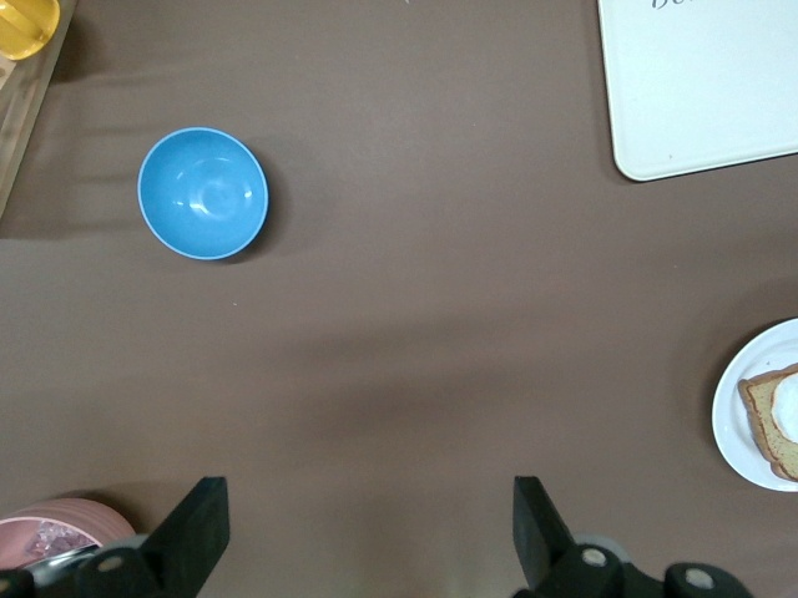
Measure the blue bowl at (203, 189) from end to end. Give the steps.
Real size ≈ 13.7 cm
Edge pixels: (203, 127), (203, 258)
Size in pixels = 258 - 127 = 131 px
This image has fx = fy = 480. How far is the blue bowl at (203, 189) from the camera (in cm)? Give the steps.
Depth = focal length × real size / size in pixels = 480 × 13.7 / 131 = 50.2 cm
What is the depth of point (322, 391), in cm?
59.3
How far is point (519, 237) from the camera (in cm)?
56.3
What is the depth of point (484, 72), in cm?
53.1
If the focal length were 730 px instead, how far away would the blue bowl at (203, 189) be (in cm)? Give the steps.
Depth = focal length × real size / size in pixels = 730 × 13.7 / 131 = 76.3 cm
